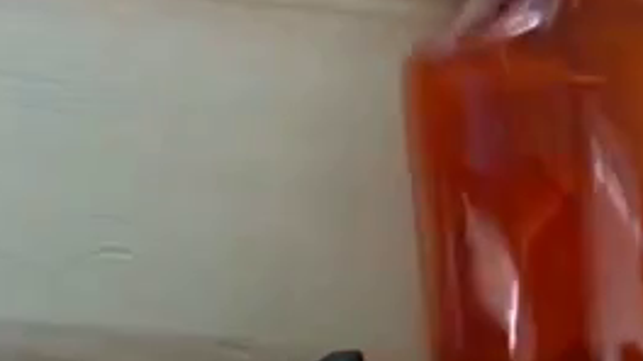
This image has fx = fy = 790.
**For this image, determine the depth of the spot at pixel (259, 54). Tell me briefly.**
About 13 cm.

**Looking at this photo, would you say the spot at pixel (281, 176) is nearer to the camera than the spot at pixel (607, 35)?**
No

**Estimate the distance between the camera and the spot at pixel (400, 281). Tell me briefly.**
It's roughly 13 cm from the lens.

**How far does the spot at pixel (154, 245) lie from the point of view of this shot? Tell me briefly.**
It's about 13 cm away.

